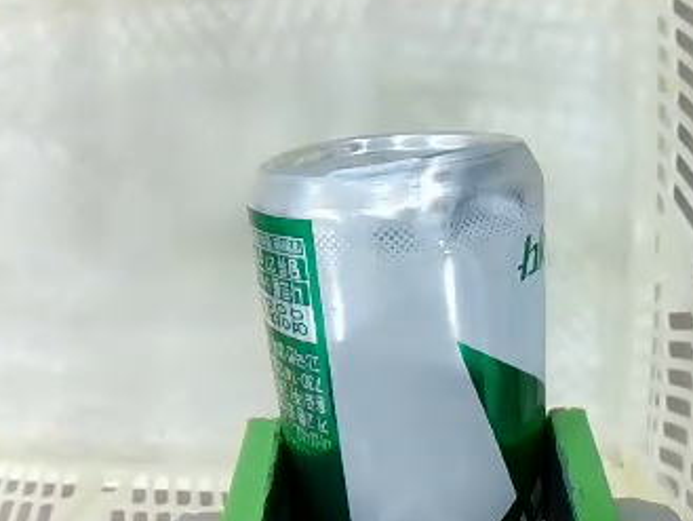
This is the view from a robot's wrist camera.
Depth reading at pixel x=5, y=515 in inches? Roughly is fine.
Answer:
It's roughly 13 inches from the lens.
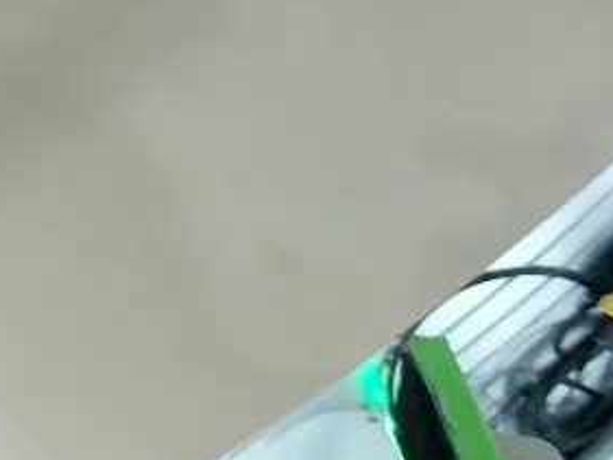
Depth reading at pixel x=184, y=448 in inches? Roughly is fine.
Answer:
It's roughly 17 inches from the lens.
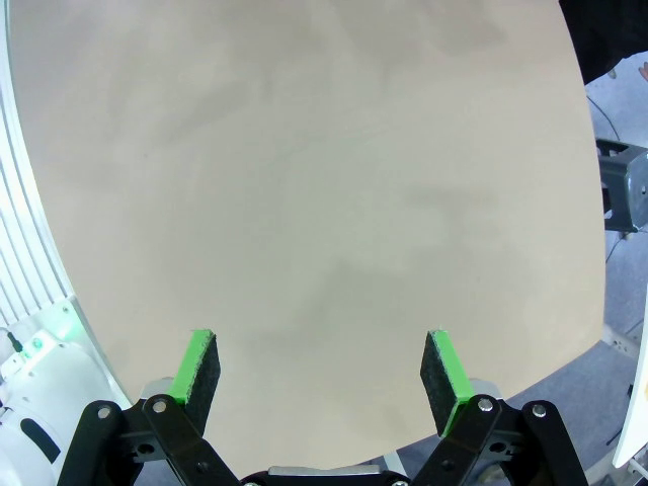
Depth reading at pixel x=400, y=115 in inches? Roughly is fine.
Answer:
It's roughly 12 inches from the lens.
